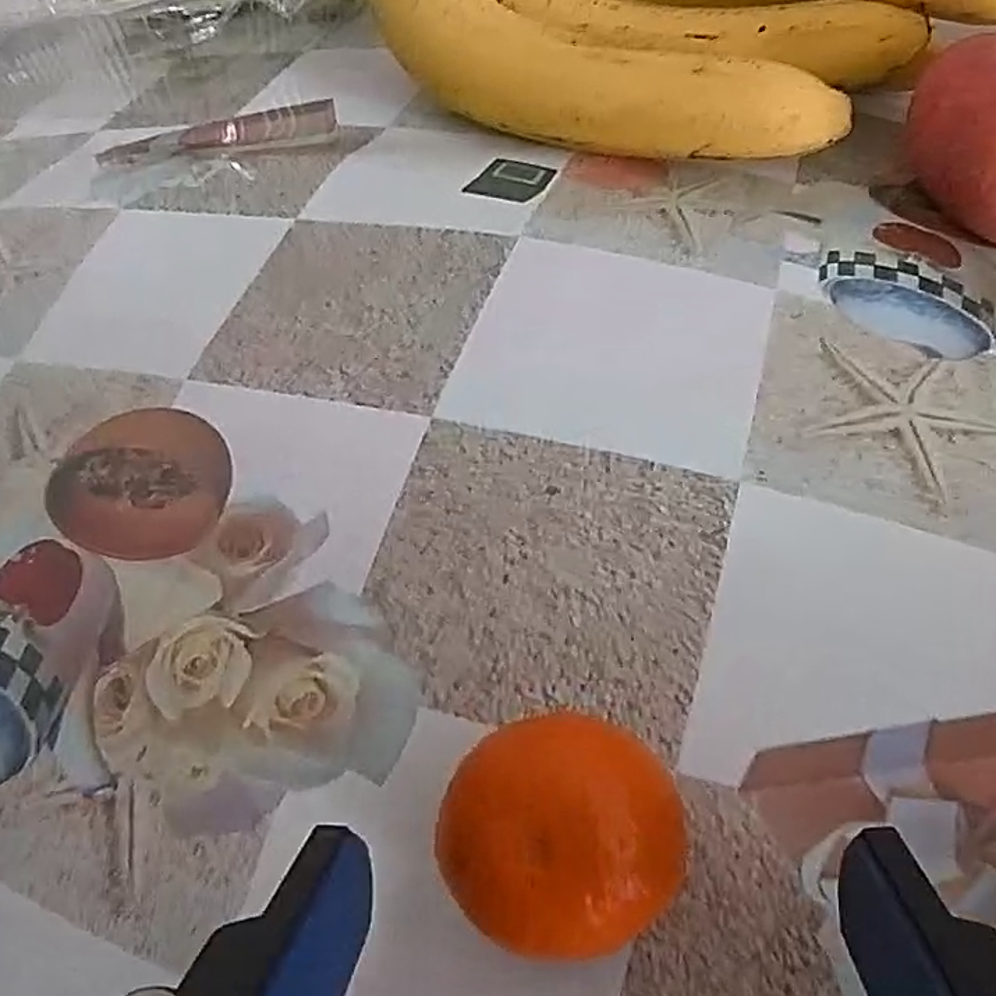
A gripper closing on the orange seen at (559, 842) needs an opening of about 3.5 centimetres.
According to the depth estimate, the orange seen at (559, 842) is 11.1 centimetres from the camera.
